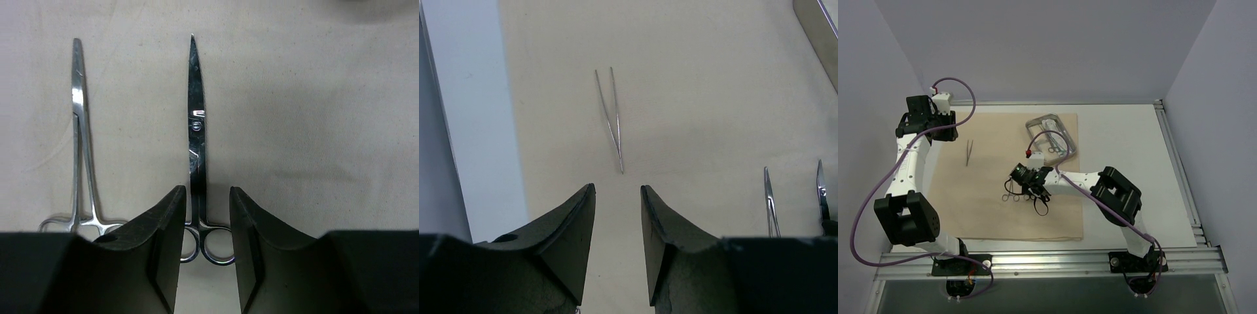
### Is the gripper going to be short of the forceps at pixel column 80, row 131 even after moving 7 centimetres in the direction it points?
no

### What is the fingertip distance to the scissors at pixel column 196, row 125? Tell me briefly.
Something like 3.7 centimetres.

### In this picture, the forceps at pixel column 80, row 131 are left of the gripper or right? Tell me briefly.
Left, that's it.

